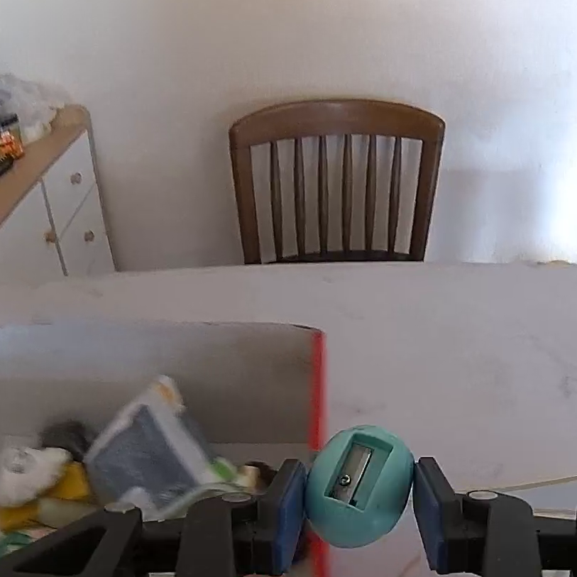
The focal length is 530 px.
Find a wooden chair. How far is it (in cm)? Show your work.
Pixel: (336, 184)
Endpoints: (233, 182), (437, 179)
Size in pixels = √((437 − 233)² + (182 − 179)²) = 204 px
Physical size ≈ 43.5 cm
Distance = focal length × physical size / size in pixels = 530 × 43.5 / 204 = 113.0 cm
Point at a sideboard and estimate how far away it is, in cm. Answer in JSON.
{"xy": [31, 206], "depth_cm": 73.0}
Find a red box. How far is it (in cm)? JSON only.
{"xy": [320, 397], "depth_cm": 27.9}
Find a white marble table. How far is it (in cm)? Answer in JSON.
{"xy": [507, 355], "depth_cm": 47.8}
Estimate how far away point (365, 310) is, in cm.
51.9
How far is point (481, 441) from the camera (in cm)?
39.9
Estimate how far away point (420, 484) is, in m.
0.13
